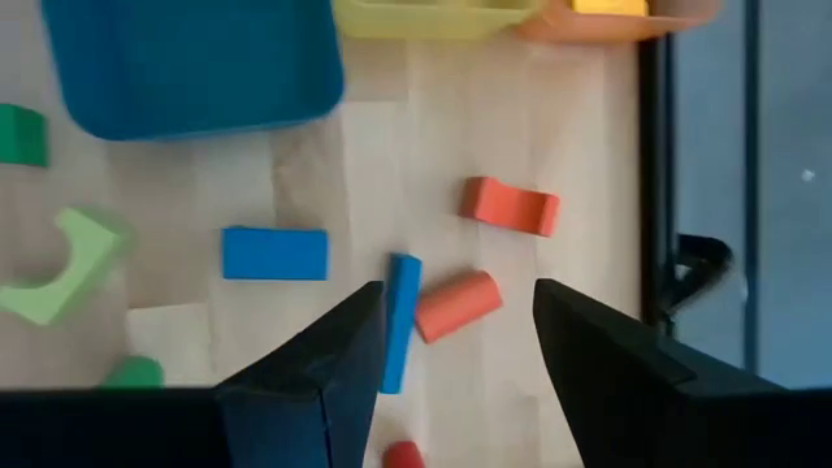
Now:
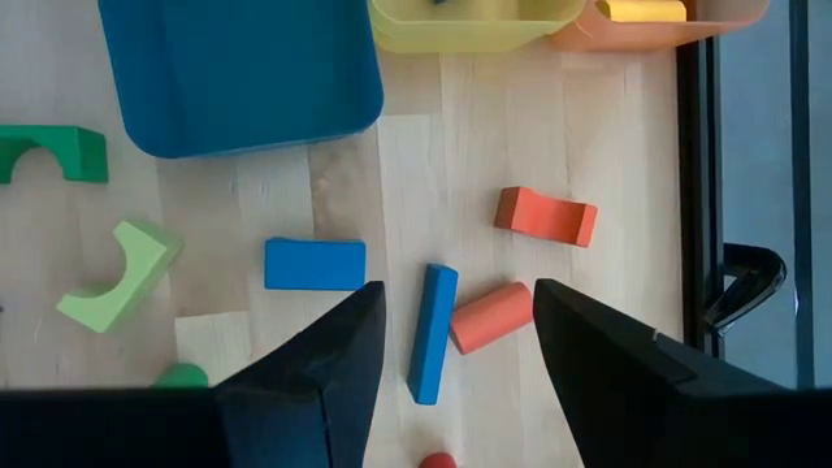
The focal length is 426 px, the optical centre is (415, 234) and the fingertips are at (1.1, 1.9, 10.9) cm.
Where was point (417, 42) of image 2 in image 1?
[382, 26]
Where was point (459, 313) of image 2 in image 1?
[423, 303]
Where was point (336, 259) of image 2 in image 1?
[297, 248]
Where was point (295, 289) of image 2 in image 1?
[256, 279]
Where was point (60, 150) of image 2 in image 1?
out of view
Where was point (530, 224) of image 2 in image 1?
[494, 214]
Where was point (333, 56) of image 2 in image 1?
[294, 39]
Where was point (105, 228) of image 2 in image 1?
[48, 214]
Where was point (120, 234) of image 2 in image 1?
[64, 222]
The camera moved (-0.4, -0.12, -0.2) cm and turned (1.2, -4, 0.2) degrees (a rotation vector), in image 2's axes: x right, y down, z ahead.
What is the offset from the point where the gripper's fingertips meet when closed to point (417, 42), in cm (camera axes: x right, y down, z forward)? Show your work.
In image 1: (382, 26)
Lens distortion: small
With the camera's turn undone = (382, 26) rotated by (-1.2, 4, -0.2) degrees = (411, 38)
Parallax in x = 411 − 417 = -6 px, too small to triangulate
Depth ≈ 26.1 cm
Right of the camera = (x − centre x) × depth ÷ focal length = (417 − 415) × 26.1 ÷ 426 = 0.1 cm
Down from the camera = (y − centre y) × depth ÷ focal length = (42 − 234) × 26.1 ÷ 426 = -11.8 cm
Offset = (right, down, depth) − fingertips = (0.1, -11.8, 26.1) − (1.1, 1.9, 10.9) = (-1.0, -13.7, 15.2) cm
Would the fingertips close on that exact spot? no
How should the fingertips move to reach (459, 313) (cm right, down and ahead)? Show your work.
In image 1: (423, 303)
Lens distortion: small
With the camera's turn undone = (423, 303) rotated by (-1.2, 4, -0.2) degrees = (453, 312)
Parallax in x = 453 − 459 = -6 px, too small to triangulate
Depth ≈ 29.0 cm
Right of the camera = (x − centre x) × depth ÷ focal length = (459 − 415) × 29.0 ÷ 426 = 3.0 cm
Down from the camera = (y − centre y) × depth ÷ focal length = (313 − 234) × 29.0 ÷ 426 = 5.4 cm
Offset = (right, down, depth) − fingertips = (3.0, 5.4, 29.0) − (1.1, 1.9, 10.9) = (1.9, 3.5, 18.1) cm
Would the fingertips close on that exact spot? no
